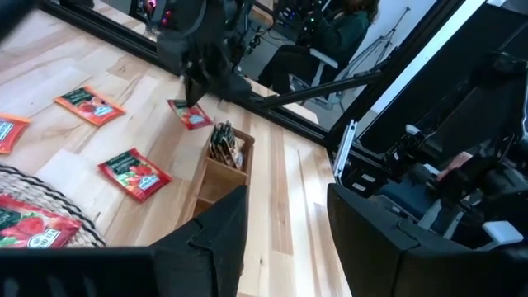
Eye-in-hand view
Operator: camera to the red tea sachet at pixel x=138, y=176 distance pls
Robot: 36 cm
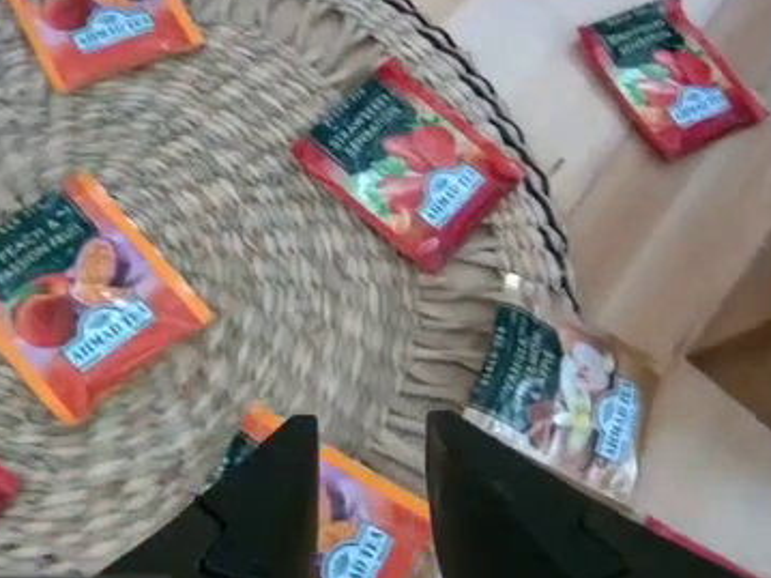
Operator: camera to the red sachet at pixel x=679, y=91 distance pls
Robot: 32 cm
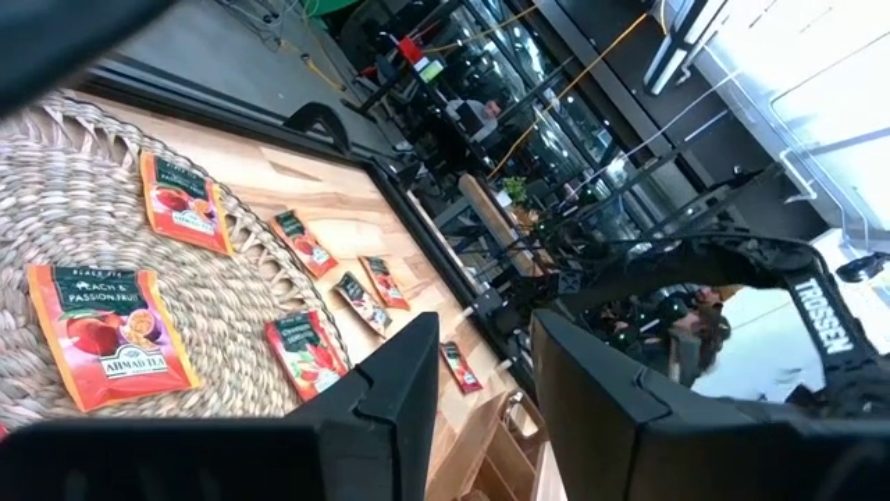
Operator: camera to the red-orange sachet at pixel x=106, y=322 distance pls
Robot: 22 cm
